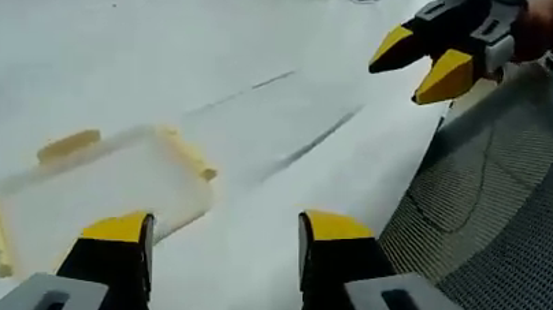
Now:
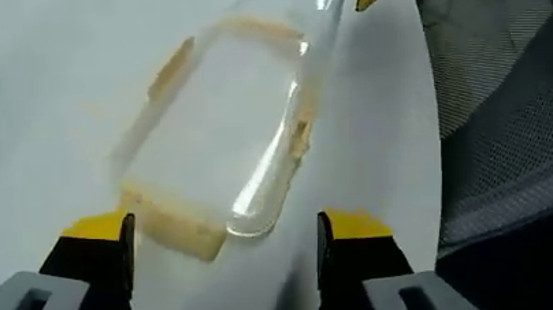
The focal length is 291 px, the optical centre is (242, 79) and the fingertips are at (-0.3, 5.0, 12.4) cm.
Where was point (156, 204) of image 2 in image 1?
[2, 227]
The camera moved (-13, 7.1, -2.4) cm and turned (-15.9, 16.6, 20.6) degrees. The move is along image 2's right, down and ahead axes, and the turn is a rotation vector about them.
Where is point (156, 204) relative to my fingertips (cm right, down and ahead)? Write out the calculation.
Match in image 1: (2, 227)
Lens distortion: too large to triangulate
Estimated depth ≈ 15.4 cm
Right of the camera ≈ -5.0 cm
Down from the camera ≈ 7.3 cm
From the fingertips = (right, down, depth) - fingertips = (-5.0, 7.3, 15.4) - (-0.3, 5.0, 12.4) = (-4.7, 2.3, 3.0) cm
Between the fingers? no
